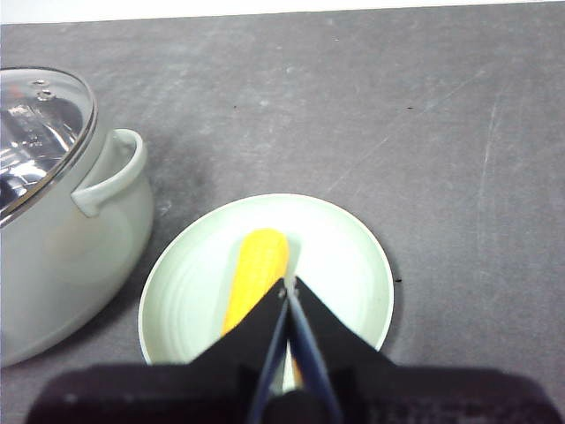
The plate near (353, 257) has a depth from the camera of 344 mm.
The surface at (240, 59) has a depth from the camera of 629 mm.
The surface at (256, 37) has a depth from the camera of 674 mm.
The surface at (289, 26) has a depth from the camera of 687 mm.
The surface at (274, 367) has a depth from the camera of 94 mm.
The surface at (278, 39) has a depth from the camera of 660 mm.
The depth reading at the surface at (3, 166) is 411 mm.
